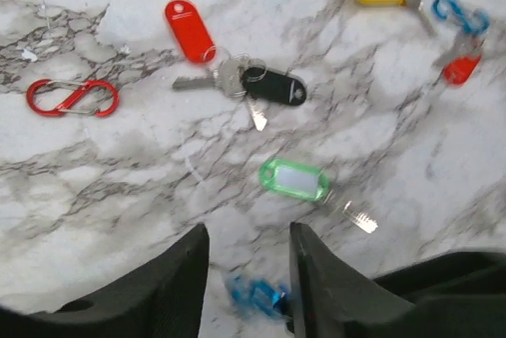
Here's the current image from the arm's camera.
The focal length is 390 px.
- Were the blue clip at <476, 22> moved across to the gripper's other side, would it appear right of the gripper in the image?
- No
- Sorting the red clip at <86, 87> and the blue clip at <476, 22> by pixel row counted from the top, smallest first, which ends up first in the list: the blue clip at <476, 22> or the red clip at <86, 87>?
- The blue clip
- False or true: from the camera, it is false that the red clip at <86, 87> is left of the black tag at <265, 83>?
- False
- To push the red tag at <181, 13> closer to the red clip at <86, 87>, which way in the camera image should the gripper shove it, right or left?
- Left
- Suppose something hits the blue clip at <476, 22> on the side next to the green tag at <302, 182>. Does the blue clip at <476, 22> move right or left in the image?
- Right
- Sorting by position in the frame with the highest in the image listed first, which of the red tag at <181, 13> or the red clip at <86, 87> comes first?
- The red tag
